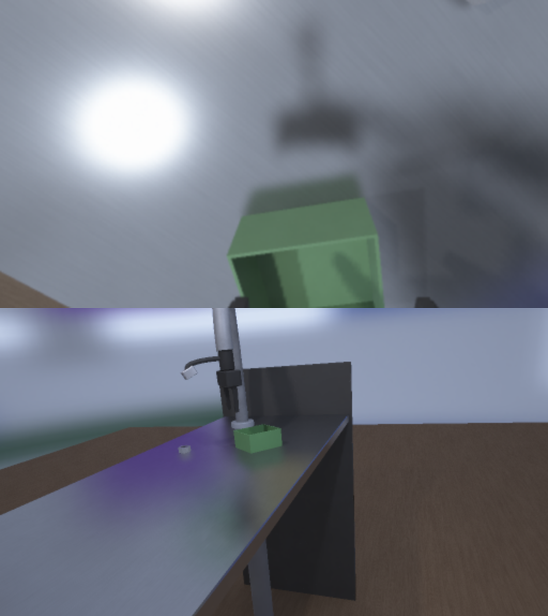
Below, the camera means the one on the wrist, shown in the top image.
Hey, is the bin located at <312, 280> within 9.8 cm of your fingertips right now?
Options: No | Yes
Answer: No
